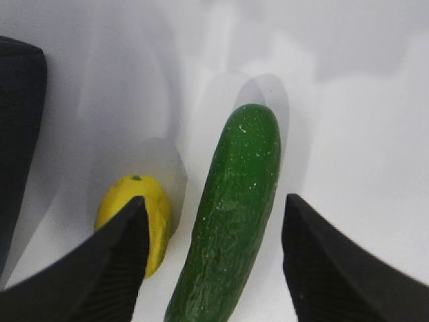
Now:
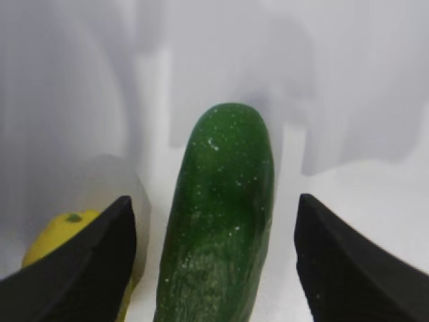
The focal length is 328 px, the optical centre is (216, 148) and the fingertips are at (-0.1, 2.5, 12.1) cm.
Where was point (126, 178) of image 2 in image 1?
[169, 154]
